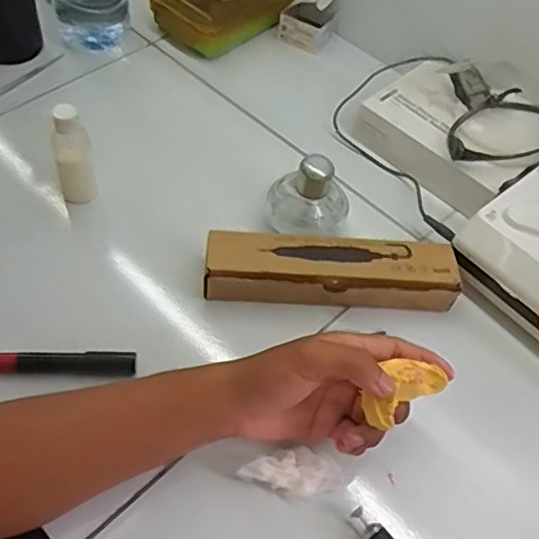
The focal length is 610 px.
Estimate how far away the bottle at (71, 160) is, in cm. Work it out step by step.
Edge pixels: (65, 103), (77, 204)
Real size: about 9.0 cm
Size in pixels = sqrt((77 - 65)^2 + (204 - 103)^2) = 102 px
Depth = focal length * real size / size in pixels = 610 * 9.0 / 102 = 53.8 cm
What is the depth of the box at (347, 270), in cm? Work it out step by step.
Edge pixels: (203, 264), (461, 278)
Real size: about 22.1 cm
Size in pixels = sqrt((461 - 203)^2 + (278 - 264)^2) = 258 px
Depth = focal length * real size / size in pixels = 610 * 22.1 / 258 = 52.3 cm
